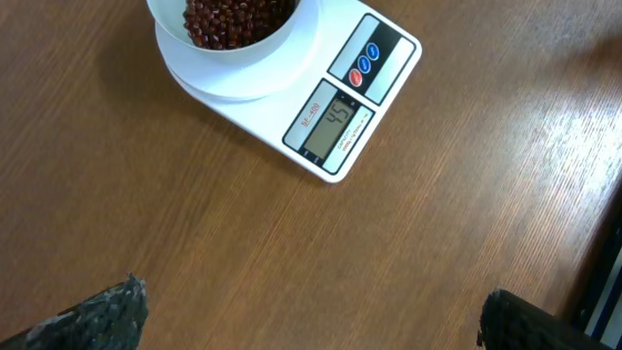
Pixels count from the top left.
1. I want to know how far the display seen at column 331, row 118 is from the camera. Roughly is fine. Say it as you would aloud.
Thirty-one centimetres
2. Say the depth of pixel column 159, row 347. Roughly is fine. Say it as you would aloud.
Thirty-one centimetres
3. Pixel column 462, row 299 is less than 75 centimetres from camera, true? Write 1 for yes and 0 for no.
1
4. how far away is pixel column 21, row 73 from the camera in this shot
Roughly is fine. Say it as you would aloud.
Thirty-six centimetres
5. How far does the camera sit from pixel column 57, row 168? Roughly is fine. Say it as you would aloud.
Thirty-four centimetres
